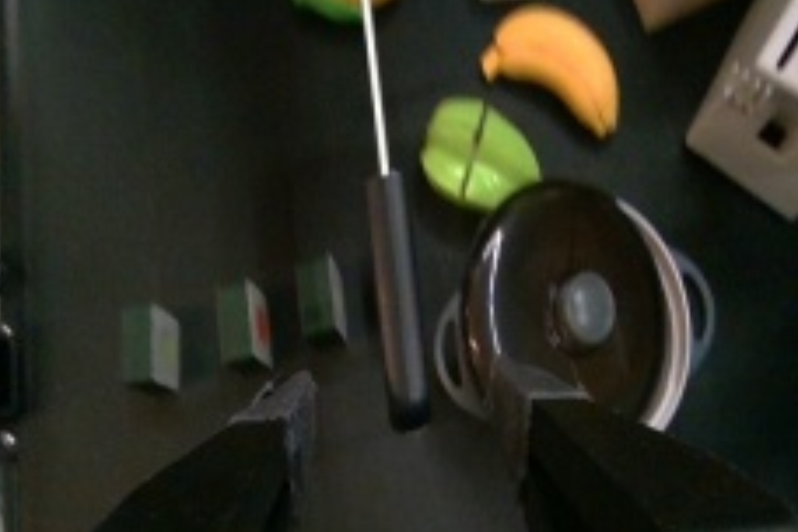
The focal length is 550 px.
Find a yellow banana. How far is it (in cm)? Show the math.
Position in the image: (551, 47)
Opposite edges: (497, 29), (618, 91)
Apparent size = √((618 − 497)² + (91 − 29)²) = 136 px
Physical size ≈ 8.7 cm
Distance = focal length × physical size / apparent size = 550 × 8.7 / 136 = 35.2 cm
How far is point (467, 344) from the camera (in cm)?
28.9
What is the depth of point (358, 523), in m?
0.347
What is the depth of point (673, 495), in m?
0.081
